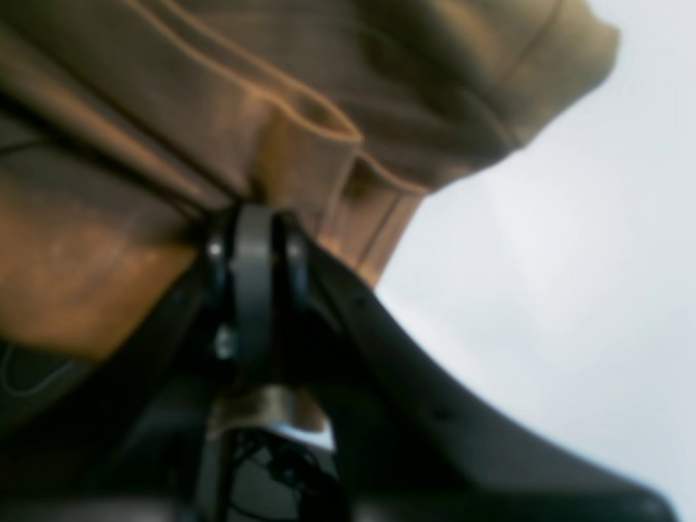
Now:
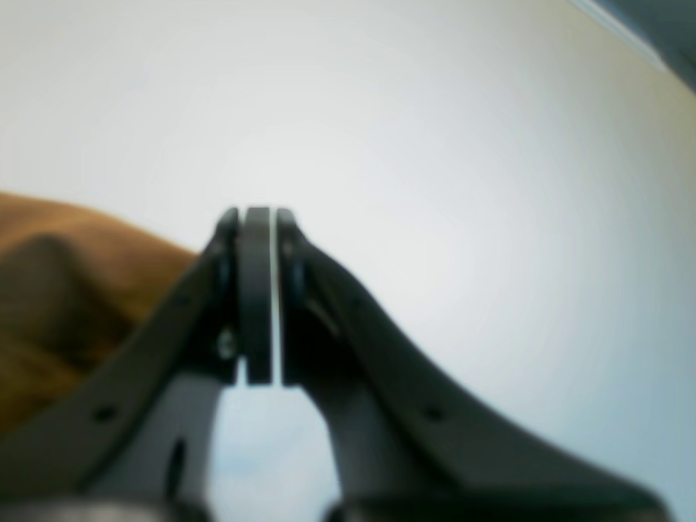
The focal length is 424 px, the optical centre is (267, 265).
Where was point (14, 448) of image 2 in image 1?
on the gripper
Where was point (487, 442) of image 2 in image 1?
on the gripper
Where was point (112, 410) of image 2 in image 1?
on the gripper
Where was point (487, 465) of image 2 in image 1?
on the gripper
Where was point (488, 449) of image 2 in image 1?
on the gripper
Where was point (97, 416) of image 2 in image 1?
on the gripper
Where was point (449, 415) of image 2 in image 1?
on the gripper
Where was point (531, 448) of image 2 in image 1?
on the gripper
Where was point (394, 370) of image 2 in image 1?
on the gripper
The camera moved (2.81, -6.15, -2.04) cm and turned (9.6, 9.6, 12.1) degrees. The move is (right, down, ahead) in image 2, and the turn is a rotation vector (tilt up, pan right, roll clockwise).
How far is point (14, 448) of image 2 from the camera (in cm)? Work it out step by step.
Same point in image 1: it moves with the camera, so can't triangulate
Depth by eye ≈ 5.0 cm
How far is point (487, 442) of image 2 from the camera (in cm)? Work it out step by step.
Same point in image 1: it moves with the camera, so can't triangulate
Depth by eye ≈ 5.1 cm
